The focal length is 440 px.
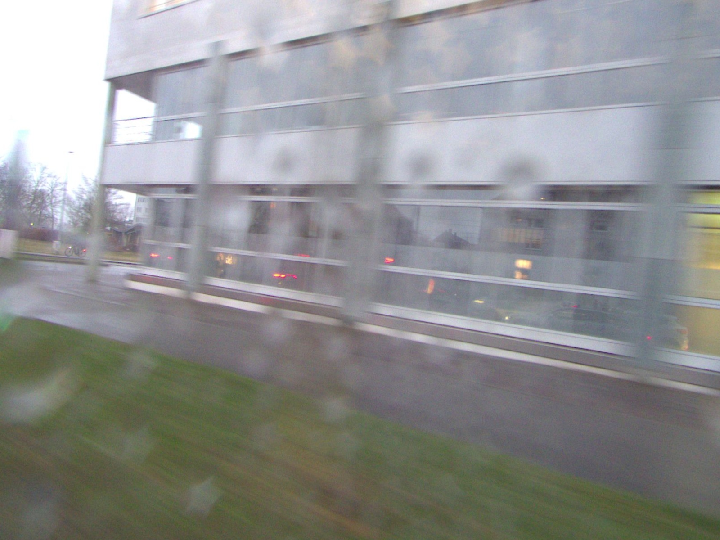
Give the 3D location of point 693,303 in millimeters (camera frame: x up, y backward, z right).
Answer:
(-518, -7342, 5309)

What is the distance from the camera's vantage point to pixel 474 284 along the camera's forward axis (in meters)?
9.14

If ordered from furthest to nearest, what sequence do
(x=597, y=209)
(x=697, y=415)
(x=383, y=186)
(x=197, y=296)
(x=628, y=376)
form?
(x=197, y=296), (x=383, y=186), (x=597, y=209), (x=628, y=376), (x=697, y=415)

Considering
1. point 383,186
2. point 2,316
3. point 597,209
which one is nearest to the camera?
point 2,316

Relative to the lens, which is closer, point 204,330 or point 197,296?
point 204,330

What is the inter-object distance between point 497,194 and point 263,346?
5.33 metres

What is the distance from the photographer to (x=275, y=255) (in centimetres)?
1147

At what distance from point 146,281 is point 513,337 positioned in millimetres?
10495

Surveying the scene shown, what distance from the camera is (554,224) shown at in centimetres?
870

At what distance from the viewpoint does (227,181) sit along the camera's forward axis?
1223 cm

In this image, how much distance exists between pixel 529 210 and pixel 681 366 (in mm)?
3522

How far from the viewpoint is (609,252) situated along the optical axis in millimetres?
8303

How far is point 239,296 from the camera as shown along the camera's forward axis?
1155cm

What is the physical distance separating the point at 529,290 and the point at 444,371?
310 centimetres

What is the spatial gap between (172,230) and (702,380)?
13.2 m

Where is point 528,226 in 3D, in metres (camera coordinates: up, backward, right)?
(0.82, -8.88, 3.28)

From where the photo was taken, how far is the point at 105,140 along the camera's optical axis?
49.8 feet

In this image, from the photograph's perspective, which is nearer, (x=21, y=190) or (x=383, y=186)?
(x=21, y=190)

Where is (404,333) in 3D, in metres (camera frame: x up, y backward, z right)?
(-1.28, -9.27, 0.91)

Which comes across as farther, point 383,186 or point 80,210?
point 80,210

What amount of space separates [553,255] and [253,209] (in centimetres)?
912

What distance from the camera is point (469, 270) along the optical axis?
918 centimetres

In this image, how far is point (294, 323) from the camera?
9.94m
